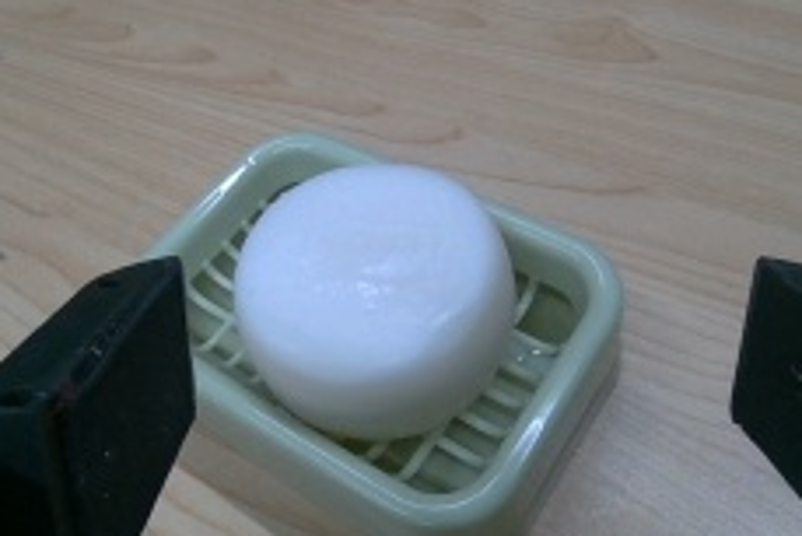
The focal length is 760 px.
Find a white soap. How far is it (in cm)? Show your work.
Location: (372, 289)
Endpoints: (236, 301), (513, 301)
Size in pixels = 513 - 236 = 277 px
Physical size ≈ 6.3 cm
Depth = focal length · physical size / size in pixels = 760 · 6.3 / 277 = 17.3 cm
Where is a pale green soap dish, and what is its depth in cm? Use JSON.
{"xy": [443, 492], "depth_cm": 17.3}
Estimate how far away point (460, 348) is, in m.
0.164
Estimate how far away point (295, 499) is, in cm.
19.8
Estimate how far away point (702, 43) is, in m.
0.277
